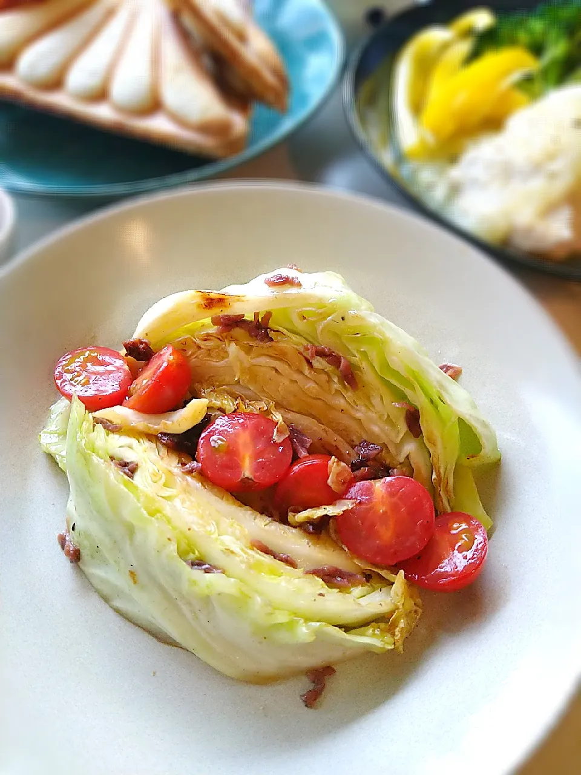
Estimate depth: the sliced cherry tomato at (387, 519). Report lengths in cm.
28 cm
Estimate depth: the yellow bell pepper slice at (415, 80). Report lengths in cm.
46 cm
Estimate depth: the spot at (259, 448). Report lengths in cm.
29 cm
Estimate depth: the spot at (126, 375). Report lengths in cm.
31 cm
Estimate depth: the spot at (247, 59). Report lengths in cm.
42 cm
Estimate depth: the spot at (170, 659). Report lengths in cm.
27 cm
